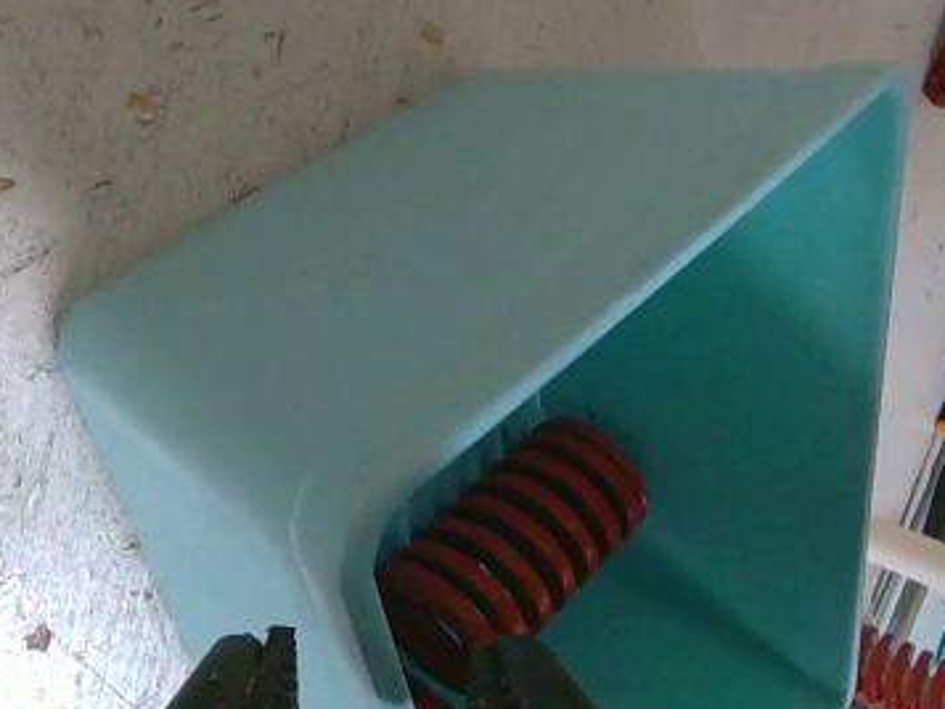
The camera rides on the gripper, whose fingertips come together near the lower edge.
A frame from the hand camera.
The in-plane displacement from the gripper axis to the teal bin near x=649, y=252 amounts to 0.03 meters to the right and 0.03 meters up.
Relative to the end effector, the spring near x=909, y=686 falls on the right.
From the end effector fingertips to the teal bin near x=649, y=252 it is 0.06 meters.
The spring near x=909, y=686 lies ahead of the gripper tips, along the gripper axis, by 0.22 meters.
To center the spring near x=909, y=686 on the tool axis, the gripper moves 0.19 meters to the right and 0.22 meters down.
